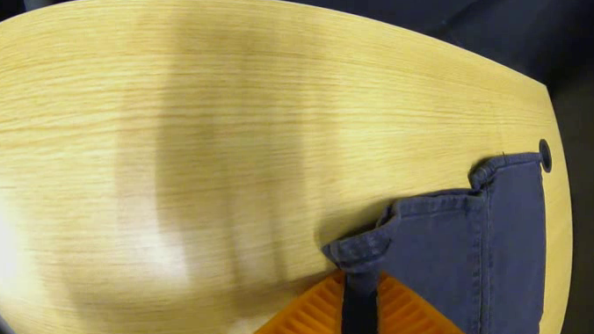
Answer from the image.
Is point 373,144 at less than 440 mm from the camera?

Yes.

Looking from the camera, how much further away is point 254,121 than point 409,314?

57 mm.

Which object lies further away from the lens, point 402,36 or point 342,199?

Point 402,36.

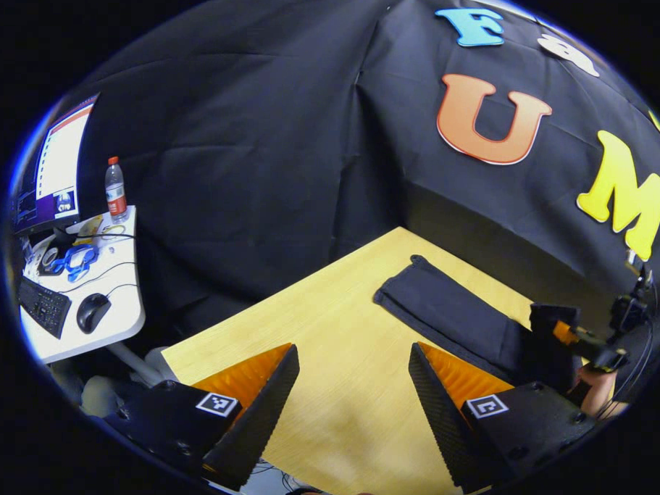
Is the wooden table seen at 327,332 at less than 200 mm from the camera?

No.

Which object lies further away from the lens, the dark jeans seen at 450,314 or point 309,371?

The dark jeans seen at 450,314.

